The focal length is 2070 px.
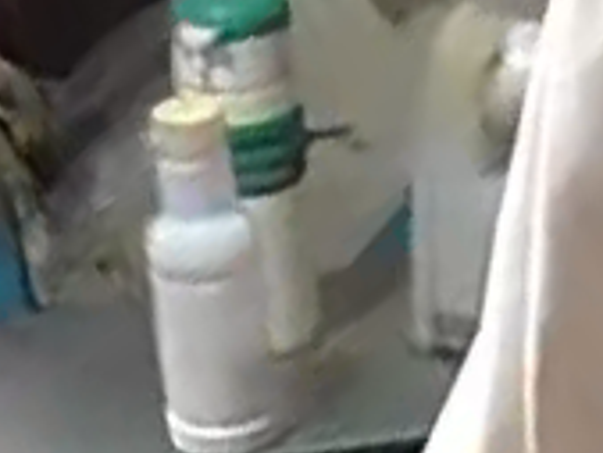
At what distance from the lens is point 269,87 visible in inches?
47.58

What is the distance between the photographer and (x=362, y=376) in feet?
3.87

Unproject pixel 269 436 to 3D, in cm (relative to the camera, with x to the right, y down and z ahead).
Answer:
(-1.8, 11.9, 116.3)

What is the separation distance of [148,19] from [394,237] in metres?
0.28

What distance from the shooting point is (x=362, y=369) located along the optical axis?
118.2 centimetres

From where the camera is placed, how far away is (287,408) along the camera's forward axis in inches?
45.83

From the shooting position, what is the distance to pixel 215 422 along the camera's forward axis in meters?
1.14

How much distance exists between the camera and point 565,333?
0.35 m

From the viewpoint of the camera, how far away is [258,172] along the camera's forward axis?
1217mm

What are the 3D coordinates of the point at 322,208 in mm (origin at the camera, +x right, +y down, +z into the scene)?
(15, -12, 1443)

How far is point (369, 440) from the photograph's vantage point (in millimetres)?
1169

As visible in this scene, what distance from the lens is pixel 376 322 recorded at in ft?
3.92

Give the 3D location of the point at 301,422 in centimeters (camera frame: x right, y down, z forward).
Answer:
(0.0, 11.1, 116.7)
